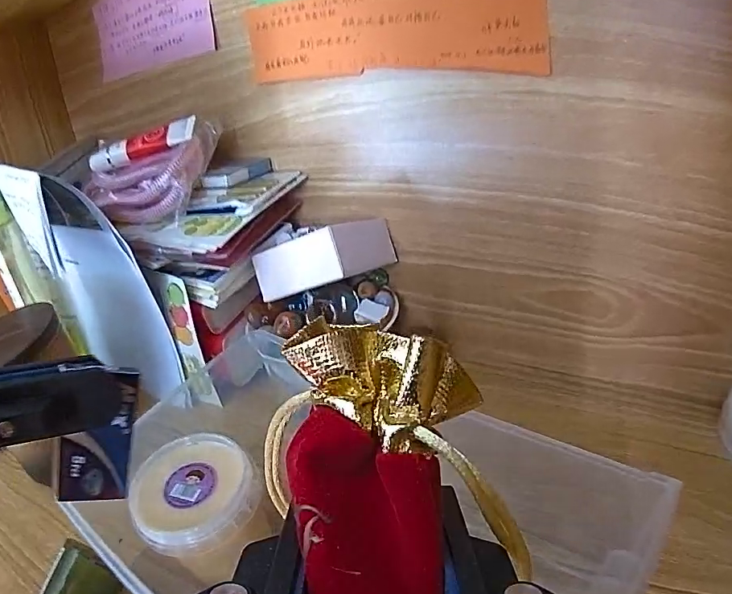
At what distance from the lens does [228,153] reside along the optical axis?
15.51 inches

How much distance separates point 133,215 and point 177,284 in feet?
0.216

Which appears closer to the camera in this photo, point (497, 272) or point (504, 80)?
point (504, 80)

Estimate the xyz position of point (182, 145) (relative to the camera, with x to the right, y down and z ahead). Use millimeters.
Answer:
(-131, -113, 331)

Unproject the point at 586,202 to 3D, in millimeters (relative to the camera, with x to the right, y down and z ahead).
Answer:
(136, -63, 286)

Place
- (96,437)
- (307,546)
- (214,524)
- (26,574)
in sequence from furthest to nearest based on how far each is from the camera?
(26,574)
(214,524)
(96,437)
(307,546)

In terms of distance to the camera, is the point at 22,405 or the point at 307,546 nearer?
the point at 307,546

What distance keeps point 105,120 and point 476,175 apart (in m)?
0.368

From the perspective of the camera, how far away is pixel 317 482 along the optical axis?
91 millimetres

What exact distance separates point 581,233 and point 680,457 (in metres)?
0.160

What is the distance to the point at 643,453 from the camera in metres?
0.272

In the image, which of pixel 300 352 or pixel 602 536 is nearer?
pixel 300 352

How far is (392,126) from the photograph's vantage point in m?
0.323

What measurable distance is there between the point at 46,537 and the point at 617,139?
17.84 inches

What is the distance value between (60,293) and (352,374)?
0.392 metres

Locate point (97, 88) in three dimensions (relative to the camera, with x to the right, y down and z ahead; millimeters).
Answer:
(-263, -220, 415)

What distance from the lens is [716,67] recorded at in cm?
20.4

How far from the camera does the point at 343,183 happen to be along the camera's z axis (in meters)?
0.363

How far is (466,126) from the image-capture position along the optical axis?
0.300m

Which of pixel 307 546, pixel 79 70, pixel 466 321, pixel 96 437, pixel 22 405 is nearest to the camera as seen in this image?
pixel 307 546

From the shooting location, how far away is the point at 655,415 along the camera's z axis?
11.68 inches

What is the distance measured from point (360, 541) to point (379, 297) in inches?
10.74

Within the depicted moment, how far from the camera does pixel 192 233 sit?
309 mm
